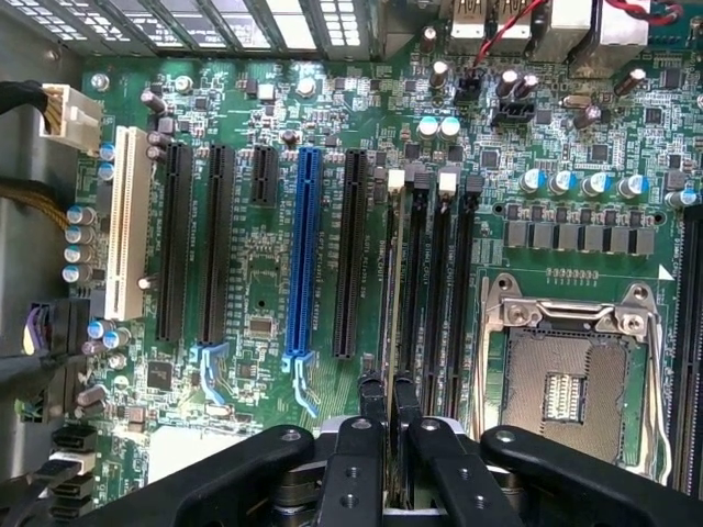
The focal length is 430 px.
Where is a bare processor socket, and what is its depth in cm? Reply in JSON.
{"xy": [566, 384], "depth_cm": 18.3}
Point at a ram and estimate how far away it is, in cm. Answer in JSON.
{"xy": [392, 295], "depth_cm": 19.0}
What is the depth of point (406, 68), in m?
0.191
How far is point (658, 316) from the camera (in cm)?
17.6
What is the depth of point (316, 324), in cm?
19.6
